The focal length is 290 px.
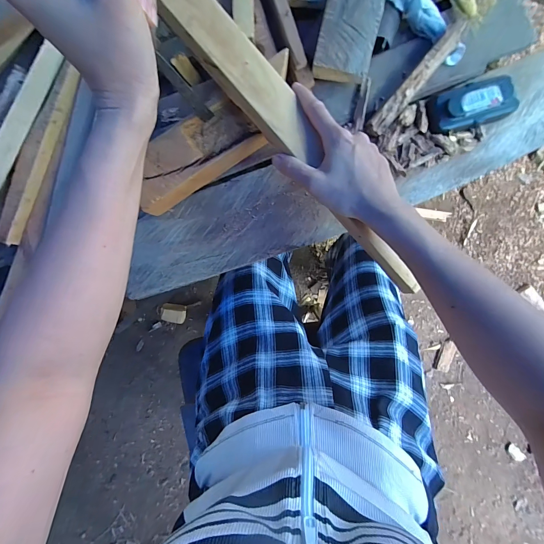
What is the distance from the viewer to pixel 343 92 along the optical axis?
1.230ft

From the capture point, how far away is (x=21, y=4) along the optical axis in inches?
6.09

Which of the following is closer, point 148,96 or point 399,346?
point 148,96

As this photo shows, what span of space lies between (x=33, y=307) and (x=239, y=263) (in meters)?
0.237

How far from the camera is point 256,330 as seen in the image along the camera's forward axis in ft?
1.436

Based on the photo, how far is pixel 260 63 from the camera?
303 mm

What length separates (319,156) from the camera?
1.006ft

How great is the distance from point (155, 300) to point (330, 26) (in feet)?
3.275

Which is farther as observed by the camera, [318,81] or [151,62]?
[318,81]

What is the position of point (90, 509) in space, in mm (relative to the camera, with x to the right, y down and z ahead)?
(-677, 884, 1080)

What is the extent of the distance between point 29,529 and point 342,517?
18.7cm

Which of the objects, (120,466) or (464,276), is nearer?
(464,276)

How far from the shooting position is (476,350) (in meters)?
0.237

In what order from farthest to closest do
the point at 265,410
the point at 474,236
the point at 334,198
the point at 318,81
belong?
1. the point at 474,236
2. the point at 318,81
3. the point at 265,410
4. the point at 334,198

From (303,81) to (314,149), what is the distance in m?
0.118

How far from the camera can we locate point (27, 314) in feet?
0.671

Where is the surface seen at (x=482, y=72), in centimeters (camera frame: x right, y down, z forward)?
(27.0, -25.6, 37.2)

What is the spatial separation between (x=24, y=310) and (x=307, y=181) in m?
0.254

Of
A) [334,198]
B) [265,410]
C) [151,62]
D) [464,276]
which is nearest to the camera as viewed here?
[151,62]

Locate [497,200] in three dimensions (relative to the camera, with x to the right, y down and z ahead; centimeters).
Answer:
(80.0, -25.3, 103.2)

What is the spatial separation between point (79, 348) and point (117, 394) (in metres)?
1.050

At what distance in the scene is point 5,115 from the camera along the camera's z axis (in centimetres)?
35.9

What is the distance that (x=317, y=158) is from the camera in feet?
1.004
